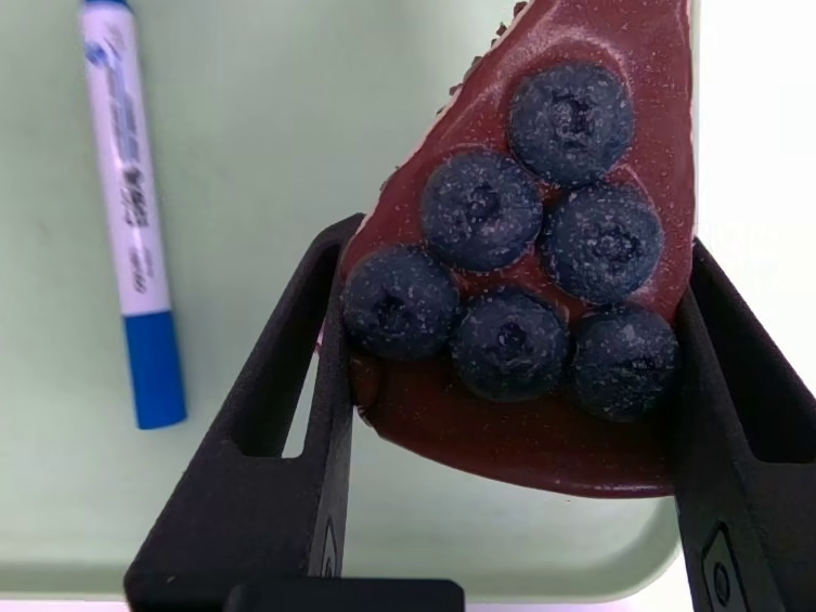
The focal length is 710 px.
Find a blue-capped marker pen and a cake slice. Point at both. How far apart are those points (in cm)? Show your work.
Blue-capped marker pen: at (106, 13), depth ~ 22.7 cm
Cake slice: at (515, 268), depth ~ 10.6 cm
Difference in the image plane ~ 14.5 cm
Depth difference = 22.7 - 10.6 = 12.1 cm
Distance = sqrt(difference in the image plane**2 + depth difference**2) = sqrt(14.5**2 + 12.1**2) = 18.9 cm
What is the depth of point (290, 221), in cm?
24.4
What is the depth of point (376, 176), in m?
0.243
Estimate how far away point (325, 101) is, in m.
0.243
